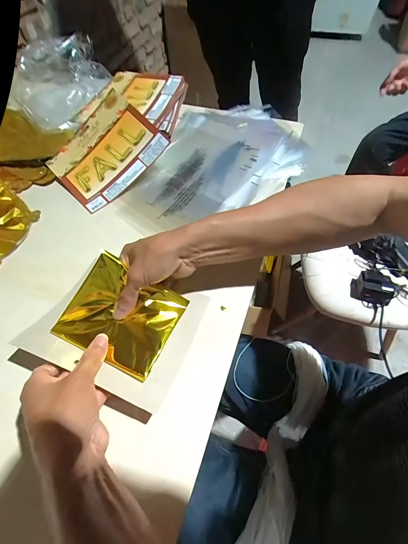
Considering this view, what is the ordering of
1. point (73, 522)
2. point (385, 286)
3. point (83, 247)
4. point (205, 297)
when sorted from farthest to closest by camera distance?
point (385, 286) > point (83, 247) > point (205, 297) > point (73, 522)

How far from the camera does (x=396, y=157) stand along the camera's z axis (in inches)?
43.29

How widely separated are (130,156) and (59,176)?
0.141 m

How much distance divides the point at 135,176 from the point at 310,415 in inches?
19.74

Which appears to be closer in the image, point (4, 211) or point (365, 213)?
point (365, 213)

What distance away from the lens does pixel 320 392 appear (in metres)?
0.434

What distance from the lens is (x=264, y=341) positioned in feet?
1.699

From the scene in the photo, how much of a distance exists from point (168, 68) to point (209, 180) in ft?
6.271

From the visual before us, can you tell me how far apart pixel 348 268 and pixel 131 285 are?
0.682 m

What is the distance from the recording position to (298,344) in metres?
0.519

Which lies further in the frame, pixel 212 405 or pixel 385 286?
pixel 385 286

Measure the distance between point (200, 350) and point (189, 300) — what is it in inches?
2.69

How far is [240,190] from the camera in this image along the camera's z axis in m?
0.468

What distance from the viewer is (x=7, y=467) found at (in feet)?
0.952

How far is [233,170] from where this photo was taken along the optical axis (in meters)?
0.495

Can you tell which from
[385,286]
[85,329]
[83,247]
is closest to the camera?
[85,329]

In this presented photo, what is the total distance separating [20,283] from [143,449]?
29.9 cm

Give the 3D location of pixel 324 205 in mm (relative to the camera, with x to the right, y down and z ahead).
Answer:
(135, -75, 305)

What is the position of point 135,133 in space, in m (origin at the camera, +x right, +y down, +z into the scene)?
(-0.126, -0.254, 0.495)

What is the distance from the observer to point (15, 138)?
0.531 metres

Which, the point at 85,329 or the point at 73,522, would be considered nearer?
the point at 73,522

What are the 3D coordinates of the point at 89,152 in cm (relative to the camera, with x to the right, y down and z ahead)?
(-21.4, -22.3, 50.6)

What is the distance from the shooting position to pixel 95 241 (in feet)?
1.472
